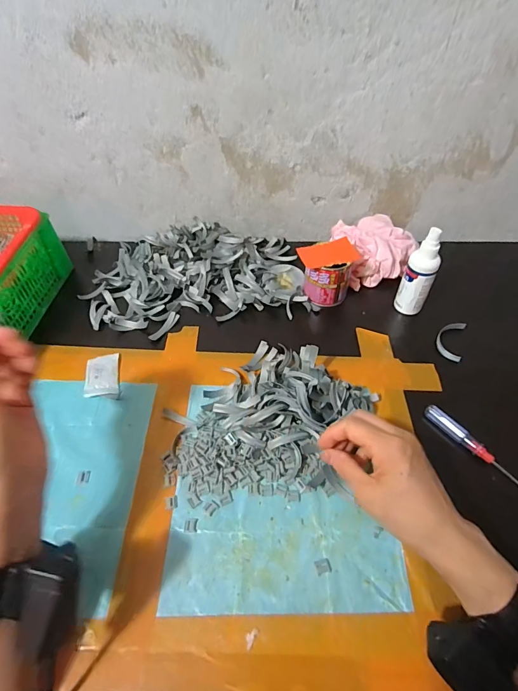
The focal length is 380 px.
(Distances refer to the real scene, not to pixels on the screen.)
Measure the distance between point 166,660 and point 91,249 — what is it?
596 millimetres

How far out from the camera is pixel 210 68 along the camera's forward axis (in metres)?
0.489

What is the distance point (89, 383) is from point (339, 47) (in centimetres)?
51.6

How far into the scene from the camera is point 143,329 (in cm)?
53.7

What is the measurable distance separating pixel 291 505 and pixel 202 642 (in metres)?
0.133

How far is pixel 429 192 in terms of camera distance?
60.9cm

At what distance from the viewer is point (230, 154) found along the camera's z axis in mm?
570

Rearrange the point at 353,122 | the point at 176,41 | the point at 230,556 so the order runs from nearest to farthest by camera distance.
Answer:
the point at 230,556 → the point at 176,41 → the point at 353,122

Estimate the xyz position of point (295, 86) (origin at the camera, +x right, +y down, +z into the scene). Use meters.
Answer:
(0.048, -0.342, 0.501)

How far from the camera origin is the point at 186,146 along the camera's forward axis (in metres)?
0.564

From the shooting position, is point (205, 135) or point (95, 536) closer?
point (95, 536)

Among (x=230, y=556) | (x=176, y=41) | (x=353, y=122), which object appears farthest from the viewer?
(x=353, y=122)

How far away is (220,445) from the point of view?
41.4 centimetres

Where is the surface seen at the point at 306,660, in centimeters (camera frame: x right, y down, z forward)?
(3.7, 24.8, 29.9)

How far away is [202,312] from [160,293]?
7.8cm

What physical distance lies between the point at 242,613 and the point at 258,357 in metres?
0.278

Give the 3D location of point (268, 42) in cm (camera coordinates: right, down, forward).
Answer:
(1.2, -37.3, 46.8)

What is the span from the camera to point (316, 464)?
0.402m

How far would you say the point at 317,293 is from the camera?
56.0 centimetres

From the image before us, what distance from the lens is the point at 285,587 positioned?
336mm

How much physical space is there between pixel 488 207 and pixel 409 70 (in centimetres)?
26.5

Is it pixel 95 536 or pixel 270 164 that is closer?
pixel 95 536
